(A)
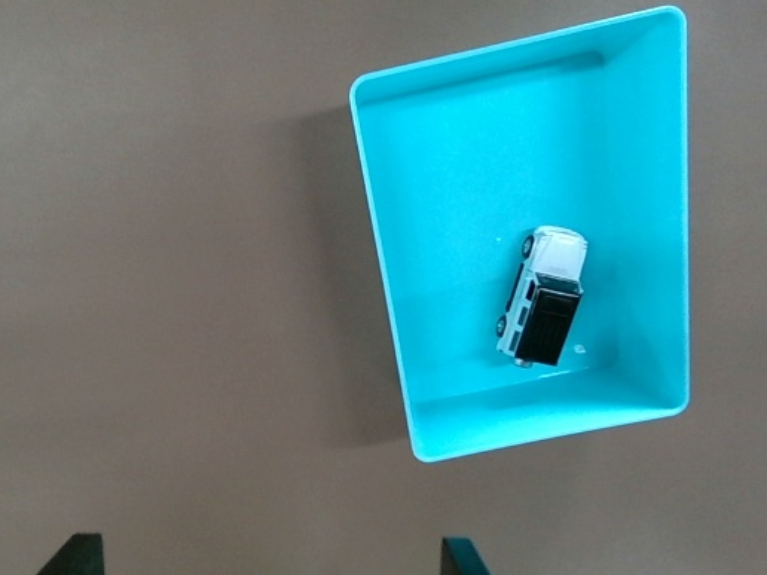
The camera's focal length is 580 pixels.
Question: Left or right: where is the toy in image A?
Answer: right

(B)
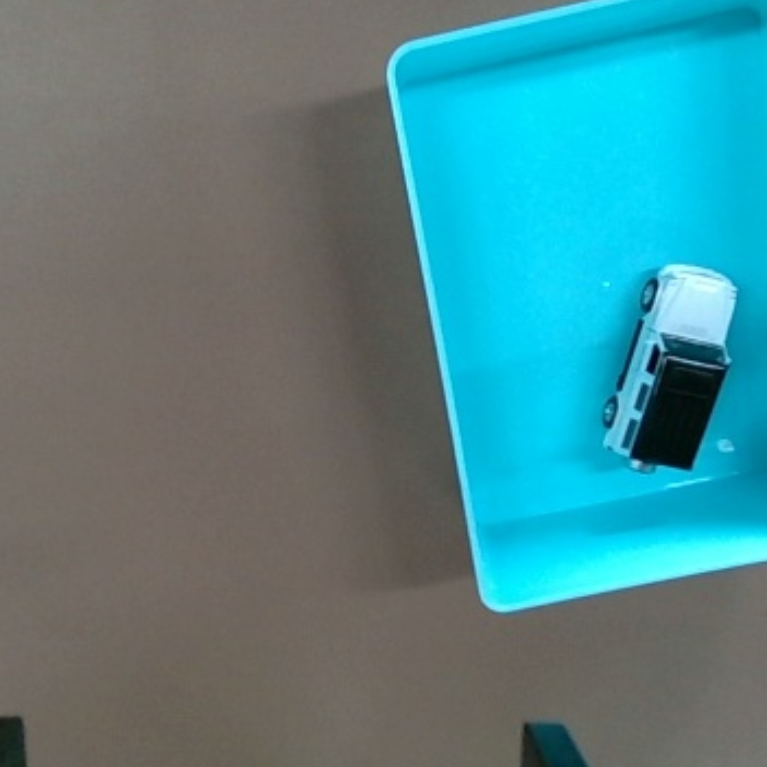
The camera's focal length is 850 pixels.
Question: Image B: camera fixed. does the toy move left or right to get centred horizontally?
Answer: left

